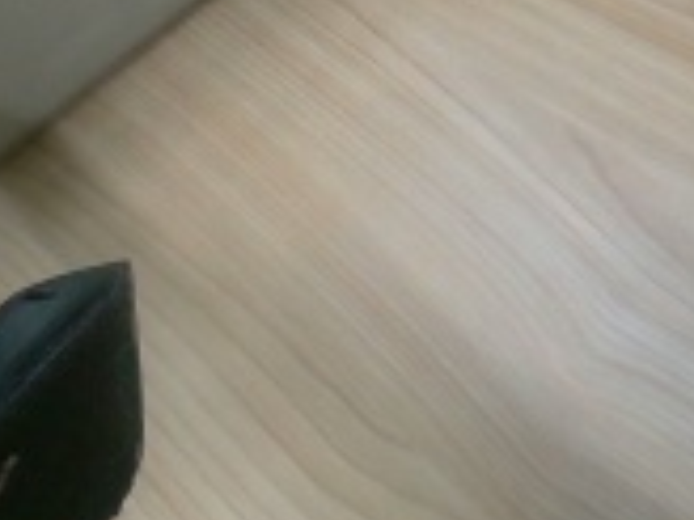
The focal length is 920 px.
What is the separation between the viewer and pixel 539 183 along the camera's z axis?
25.0 cm

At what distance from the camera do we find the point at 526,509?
0.684 feet

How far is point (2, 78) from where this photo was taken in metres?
0.279

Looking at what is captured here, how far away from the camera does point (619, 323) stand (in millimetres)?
225

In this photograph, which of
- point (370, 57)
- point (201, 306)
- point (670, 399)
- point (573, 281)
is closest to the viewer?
point (670, 399)

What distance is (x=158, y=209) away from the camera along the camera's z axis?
277 mm

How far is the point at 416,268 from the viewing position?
24.7 cm

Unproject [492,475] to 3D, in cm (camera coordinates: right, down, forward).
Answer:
(3.5, 5.1, 21.4)

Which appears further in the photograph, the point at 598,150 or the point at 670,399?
the point at 598,150

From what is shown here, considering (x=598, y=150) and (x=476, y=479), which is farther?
(x=598, y=150)

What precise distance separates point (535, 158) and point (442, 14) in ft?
0.208

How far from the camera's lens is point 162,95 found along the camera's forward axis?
0.981 feet

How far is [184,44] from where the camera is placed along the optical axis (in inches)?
12.14

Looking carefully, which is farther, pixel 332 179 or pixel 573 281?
pixel 332 179

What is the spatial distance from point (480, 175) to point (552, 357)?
0.192 ft

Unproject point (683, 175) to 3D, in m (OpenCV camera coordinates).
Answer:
(0.090, -0.022, 0.241)

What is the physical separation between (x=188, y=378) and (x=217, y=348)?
1.1 cm

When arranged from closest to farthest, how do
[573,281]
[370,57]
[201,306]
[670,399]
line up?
1. [670,399]
2. [573,281]
3. [201,306]
4. [370,57]

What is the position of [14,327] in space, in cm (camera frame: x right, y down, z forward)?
(-3.0, 0.6, 8.3)

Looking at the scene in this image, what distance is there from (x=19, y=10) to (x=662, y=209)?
188 mm

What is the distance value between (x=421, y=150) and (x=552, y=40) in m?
0.053

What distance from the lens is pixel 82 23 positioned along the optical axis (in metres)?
0.286
